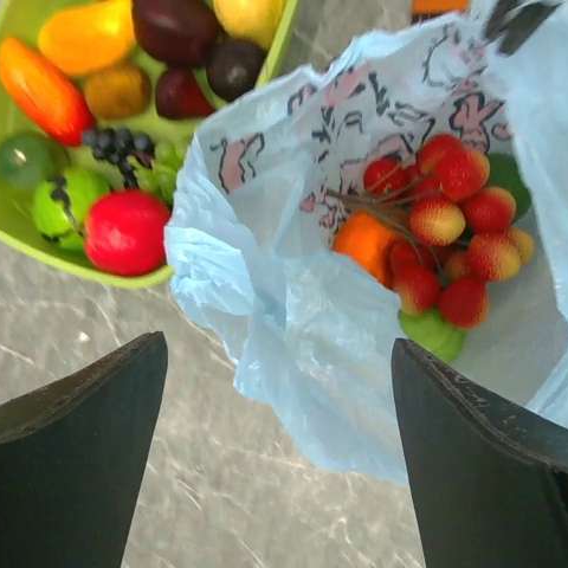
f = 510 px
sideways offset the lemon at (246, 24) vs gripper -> 4.6 cm left
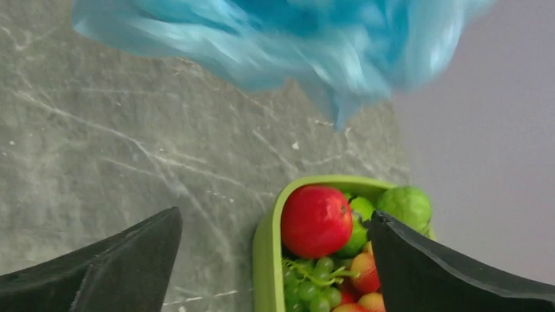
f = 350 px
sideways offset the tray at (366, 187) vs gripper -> 10.5 cm right
